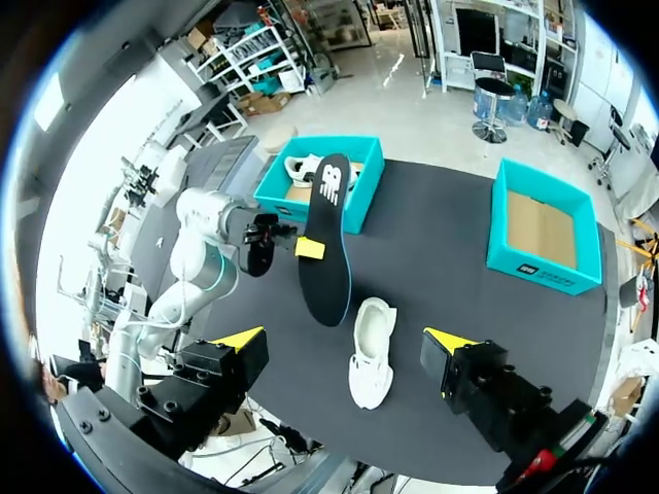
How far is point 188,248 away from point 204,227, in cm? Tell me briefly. Point 204,227 lies at a distance from point 188,248 of about 5.5 centimetres.
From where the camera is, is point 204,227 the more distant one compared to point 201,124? no
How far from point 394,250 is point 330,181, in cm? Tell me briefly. The estimated distance from point 394,250 to point 330,181 is 36.9 centimetres.
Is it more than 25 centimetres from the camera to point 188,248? yes
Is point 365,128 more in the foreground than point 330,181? no
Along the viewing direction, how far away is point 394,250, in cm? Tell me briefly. Seen from the camera, point 394,250 lies at a depth of 61.8 centimetres.
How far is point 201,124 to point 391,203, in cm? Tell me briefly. In the real scene, point 201,124 and point 391,203 are separated by 318.4 centimetres, point to point.
